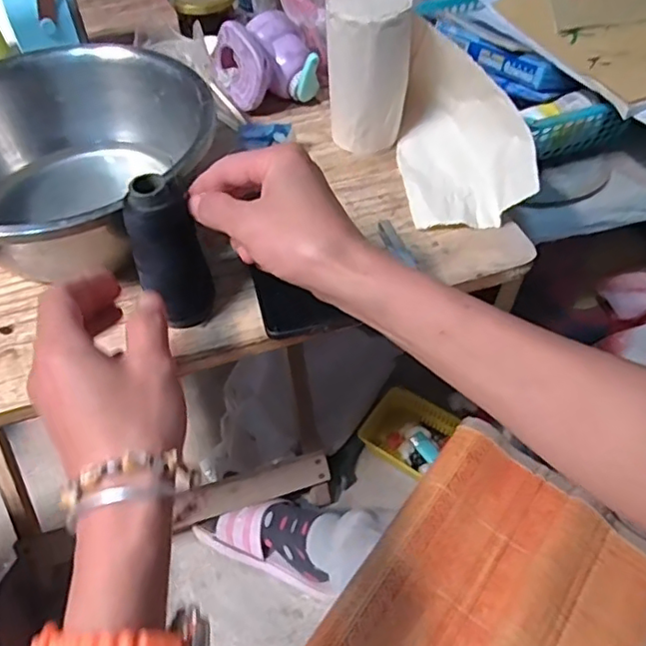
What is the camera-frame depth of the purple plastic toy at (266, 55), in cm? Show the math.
Edges: (213, 61), (319, 61)
Physical size across the view ≈ 10.1 cm
Apparent size = 319 - 213 = 106 px
Focal length ≈ 590 px
Distance from the camera = focal length · physical size / apparent size = 590 · 10.1 / 106 = 56.2 cm
